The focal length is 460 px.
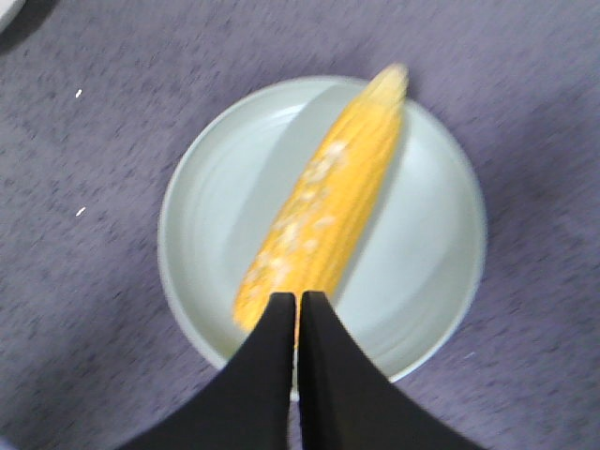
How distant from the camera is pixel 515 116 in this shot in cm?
31.8

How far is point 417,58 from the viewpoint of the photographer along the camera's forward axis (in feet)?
1.108

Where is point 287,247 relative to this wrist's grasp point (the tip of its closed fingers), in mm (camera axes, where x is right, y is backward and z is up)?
(-6, -111, 11)

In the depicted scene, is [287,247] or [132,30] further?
[132,30]

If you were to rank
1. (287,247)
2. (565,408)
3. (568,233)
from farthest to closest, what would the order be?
(568,233) > (565,408) > (287,247)

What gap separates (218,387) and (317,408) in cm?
1.6

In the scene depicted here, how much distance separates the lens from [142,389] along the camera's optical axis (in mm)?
274

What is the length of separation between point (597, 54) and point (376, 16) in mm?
154

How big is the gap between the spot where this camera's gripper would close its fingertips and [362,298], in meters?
0.158

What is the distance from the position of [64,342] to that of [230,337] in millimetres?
105

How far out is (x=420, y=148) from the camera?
30.2 cm

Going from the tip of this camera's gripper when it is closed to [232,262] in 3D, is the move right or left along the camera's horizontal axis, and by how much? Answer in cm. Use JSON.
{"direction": "left", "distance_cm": 4.1}

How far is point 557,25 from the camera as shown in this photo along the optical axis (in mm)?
327

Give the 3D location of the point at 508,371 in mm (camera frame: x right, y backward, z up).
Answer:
(119, -267, -93)

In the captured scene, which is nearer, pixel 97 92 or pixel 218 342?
pixel 218 342

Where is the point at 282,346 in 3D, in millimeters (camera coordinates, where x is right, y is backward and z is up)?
(-3, -88, -26)

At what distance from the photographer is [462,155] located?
29.9cm

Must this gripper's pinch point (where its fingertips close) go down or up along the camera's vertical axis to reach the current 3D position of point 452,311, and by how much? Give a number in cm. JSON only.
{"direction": "down", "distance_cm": 2.7}

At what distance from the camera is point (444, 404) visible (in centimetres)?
26.3

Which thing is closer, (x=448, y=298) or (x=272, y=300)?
(x=272, y=300)

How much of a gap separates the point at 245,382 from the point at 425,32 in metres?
0.325

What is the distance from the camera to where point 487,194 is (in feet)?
1.003

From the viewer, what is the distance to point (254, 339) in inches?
3.56

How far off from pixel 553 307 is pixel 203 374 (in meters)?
0.212

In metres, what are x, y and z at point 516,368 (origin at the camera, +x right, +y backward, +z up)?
(0.124, -0.267, -0.091)

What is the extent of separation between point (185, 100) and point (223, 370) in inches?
11.18

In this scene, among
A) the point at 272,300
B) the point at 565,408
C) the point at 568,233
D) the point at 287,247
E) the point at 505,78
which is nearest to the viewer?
the point at 272,300
